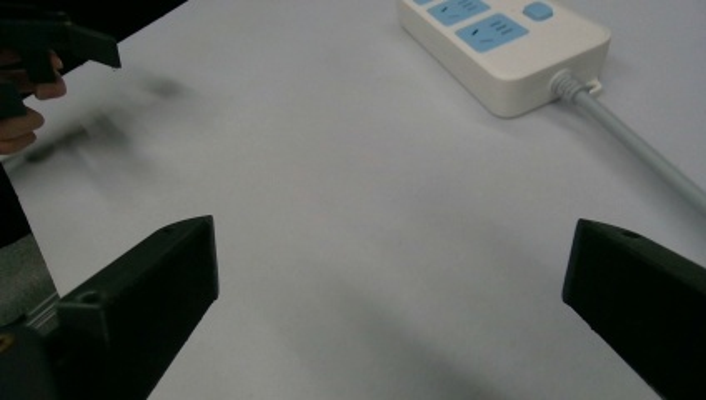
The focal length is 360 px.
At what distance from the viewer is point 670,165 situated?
16.1 centimetres

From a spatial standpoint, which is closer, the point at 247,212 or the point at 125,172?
the point at 247,212

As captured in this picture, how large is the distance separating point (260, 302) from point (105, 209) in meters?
0.170

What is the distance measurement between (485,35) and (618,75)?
0.266 ft

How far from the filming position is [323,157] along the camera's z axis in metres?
0.241

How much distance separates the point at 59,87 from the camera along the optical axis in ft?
1.006

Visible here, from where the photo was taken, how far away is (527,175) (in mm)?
188

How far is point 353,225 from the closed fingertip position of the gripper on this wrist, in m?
0.088

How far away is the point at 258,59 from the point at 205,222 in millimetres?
307

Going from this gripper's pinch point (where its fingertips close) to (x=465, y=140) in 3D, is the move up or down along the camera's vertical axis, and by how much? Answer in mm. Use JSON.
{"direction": "up", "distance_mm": 41}

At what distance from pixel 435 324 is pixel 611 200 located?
10.1 centimetres

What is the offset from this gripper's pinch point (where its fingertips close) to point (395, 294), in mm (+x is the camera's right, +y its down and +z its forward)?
(11, 38, 57)

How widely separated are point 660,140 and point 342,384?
193 millimetres

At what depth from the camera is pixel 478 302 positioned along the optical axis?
0.514ft

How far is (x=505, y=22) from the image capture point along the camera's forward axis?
0.745 feet

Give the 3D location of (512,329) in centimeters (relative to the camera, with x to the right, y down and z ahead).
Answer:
(6.5, 5.3, 14.7)

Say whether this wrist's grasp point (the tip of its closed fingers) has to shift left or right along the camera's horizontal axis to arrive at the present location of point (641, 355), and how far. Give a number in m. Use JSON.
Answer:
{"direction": "right", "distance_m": 0.048}

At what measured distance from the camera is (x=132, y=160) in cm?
30.3

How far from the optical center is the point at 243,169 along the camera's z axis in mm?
257

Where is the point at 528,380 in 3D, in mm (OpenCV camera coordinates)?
(66, 68, 135)

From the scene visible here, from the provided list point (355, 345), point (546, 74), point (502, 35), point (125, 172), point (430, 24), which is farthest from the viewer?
point (125, 172)

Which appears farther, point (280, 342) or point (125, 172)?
point (125, 172)

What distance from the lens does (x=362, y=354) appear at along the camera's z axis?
157mm

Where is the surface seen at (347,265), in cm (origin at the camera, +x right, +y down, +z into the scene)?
(-0.3, 3.4, 18.6)

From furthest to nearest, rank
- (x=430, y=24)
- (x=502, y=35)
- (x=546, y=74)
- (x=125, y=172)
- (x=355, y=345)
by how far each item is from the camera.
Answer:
(x=125, y=172)
(x=430, y=24)
(x=502, y=35)
(x=546, y=74)
(x=355, y=345)

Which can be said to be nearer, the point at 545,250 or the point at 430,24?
the point at 545,250

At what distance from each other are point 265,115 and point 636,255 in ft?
0.866
